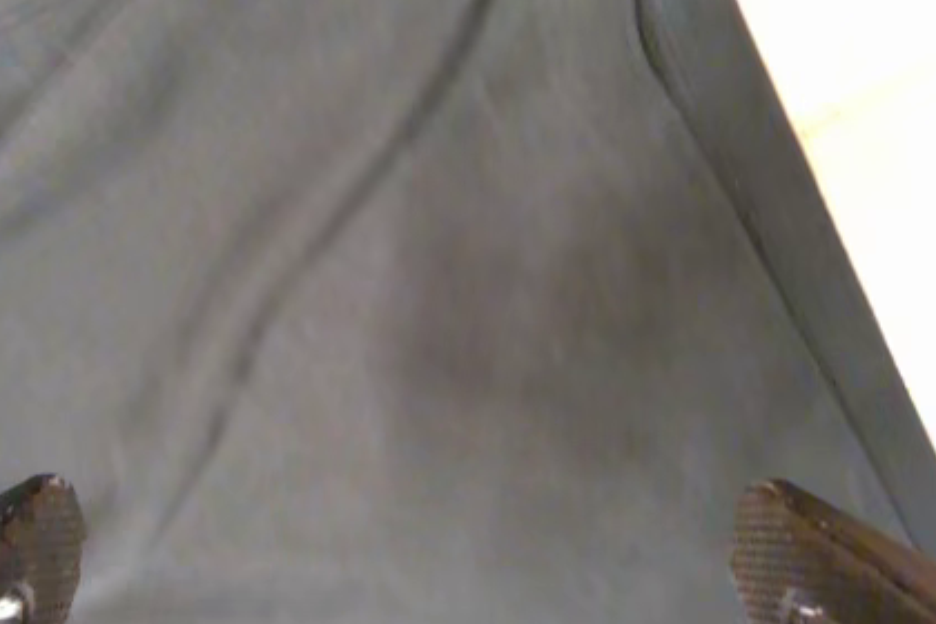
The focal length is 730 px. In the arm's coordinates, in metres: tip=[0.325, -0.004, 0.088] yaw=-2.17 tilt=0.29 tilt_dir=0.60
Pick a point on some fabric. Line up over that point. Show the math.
Fabric: at (261, 206)
Spot straight below the gripper: (511, 270)
Gap right in the picture ≈ -0.070 m
Gap up in the picture ≈ 0.010 m
Picture right, in the arm's axes = (cos(yaw), sin(yaw)) = (cos(-2.17), sin(-2.17)) = (-0.564, -0.826)
Picture up, in the arm's axes = (-sin(yaw), cos(yaw)) = (0.826, -0.564)
Move = gap right × picture right + gap up × picture up = -0.070 × (-0.564, -0.826) + 0.010 × (0.826, -0.564) = (0.048, 0.052) m
Target = tip + move = (0.325, -0.004) + (0.048, 0.052) = (0.373, 0.048) m
Length of the move = √(0.048² + 0.052²) = 0.071 m
Lined up before moving (within 0.02 m)? 0.071 ≥ 0.02, so no
